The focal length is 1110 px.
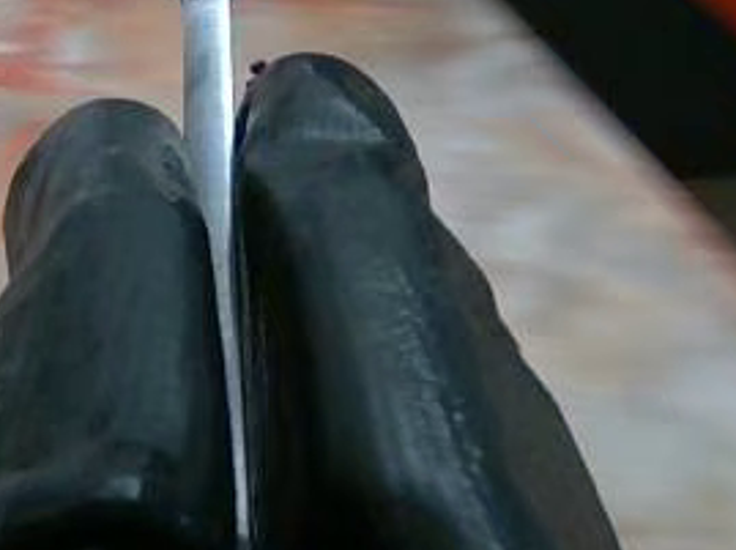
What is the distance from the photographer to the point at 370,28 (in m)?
0.405

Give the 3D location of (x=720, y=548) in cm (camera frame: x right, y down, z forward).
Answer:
(6.2, 4.9, 21.1)

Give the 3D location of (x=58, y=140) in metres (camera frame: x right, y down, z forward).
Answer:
(-0.027, -0.012, 0.094)

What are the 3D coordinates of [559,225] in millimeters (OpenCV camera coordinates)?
(47, -13, 295)

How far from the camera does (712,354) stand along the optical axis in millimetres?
255

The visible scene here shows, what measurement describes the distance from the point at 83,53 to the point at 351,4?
4.19 inches

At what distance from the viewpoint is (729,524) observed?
0.709ft

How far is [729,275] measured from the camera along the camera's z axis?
281 mm

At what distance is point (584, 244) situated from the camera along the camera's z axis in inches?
11.35

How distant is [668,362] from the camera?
0.251m

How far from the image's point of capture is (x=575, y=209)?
304 millimetres

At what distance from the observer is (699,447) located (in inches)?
9.08

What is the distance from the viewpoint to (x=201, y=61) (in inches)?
4.18
